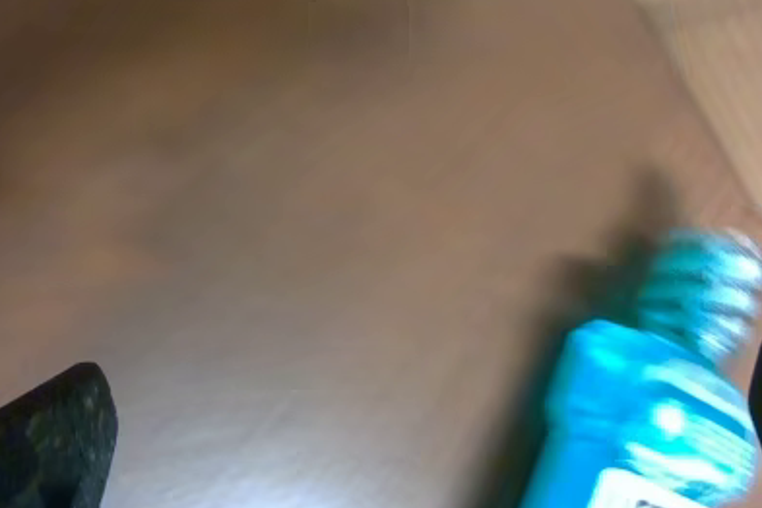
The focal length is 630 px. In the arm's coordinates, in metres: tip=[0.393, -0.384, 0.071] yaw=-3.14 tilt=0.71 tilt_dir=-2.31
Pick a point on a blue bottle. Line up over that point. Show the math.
Blue bottle: pixel (652, 412)
Where the gripper would land: (261, 329)
Gap right in the image: about 0.103 m
Gap up in the image: about -0.025 m
Image right, in the arm's axes = (cos(yaw), sin(yaw)) = (cos(-3.14), sin(-3.14)) = (-1.000, -0.002)
Image up, in the arm's axes = (-sin(yaw), cos(yaw)) = (0.002, -1.000)
Move = gap right * image right + gap up * image up = 0.103 * (-1.000, -0.002) + (-0.025) * (0.002, -1.000) = (-0.103, 0.025) m
Goal = tip + move = (0.393, -0.384) + (-0.103, 0.025) = (0.290, -0.359) m
Length of the move = sqrt((-0.103)^2 + 0.025^2) = 0.106 m
Lined up already (within 0.02 m)? 0.106 >= 0.02, so no
